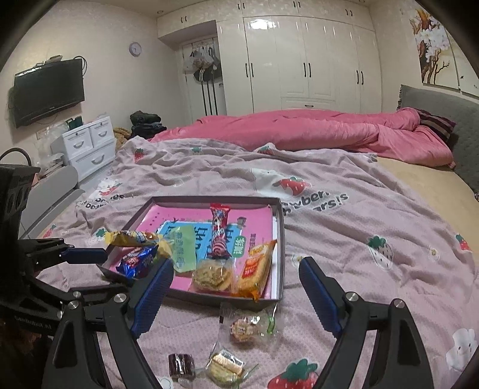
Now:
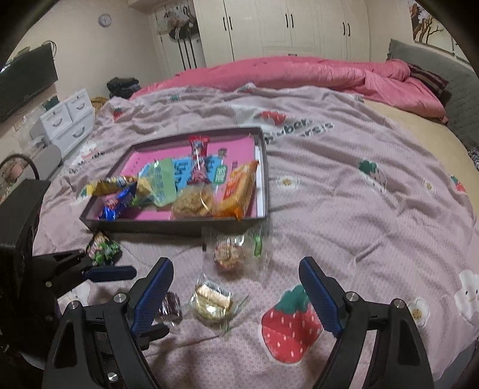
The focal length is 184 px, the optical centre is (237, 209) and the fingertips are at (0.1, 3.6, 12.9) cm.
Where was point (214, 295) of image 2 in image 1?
[229, 363]
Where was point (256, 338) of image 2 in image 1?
out of view
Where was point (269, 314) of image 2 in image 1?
[275, 381]
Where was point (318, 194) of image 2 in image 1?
[328, 272]
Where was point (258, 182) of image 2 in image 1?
[274, 259]
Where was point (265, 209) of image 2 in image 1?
[280, 292]
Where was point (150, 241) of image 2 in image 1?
[168, 303]
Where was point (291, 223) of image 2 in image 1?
[302, 302]
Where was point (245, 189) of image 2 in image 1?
[263, 271]
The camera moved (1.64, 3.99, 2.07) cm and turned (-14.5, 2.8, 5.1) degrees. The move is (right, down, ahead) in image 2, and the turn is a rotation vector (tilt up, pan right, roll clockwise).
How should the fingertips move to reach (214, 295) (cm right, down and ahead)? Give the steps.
In image 1: (229, 363)
Lens distortion: too large to triangulate
Estimated depth: about 15.1 cm
Right of the camera: about -2.0 cm
Down from the camera: about 7.7 cm
From the fingertips = (right, down, depth) - fingertips = (-2.0, 7.7, 15.1) - (0.1, 3.6, 12.9) = (-2.1, 4.1, 2.2) cm
Between the fingers? no
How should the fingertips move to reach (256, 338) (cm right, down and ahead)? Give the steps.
In image 1: out of view, so can't triangulate
Estimated depth: about 12.7 cm
Right of the camera: about 1.6 cm
Down from the camera: about 10.9 cm
From the fingertips = (right, down, depth) - fingertips = (1.6, 10.9, 12.7) - (0.1, 3.6, 12.9) = (1.5, 7.3, -0.2) cm
Between the fingers? no
